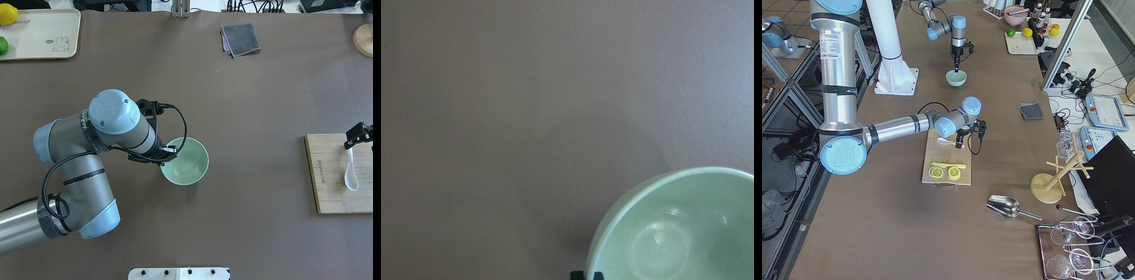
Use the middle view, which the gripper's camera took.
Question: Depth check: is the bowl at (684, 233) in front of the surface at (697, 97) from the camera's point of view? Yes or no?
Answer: Yes.

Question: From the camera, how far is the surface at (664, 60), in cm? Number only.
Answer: 22.9

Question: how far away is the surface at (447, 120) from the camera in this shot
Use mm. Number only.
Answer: 196

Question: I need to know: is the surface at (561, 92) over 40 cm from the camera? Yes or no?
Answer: No.

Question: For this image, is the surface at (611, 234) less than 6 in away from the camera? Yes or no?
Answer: No.

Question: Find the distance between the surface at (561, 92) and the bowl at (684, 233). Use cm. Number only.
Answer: 13.8

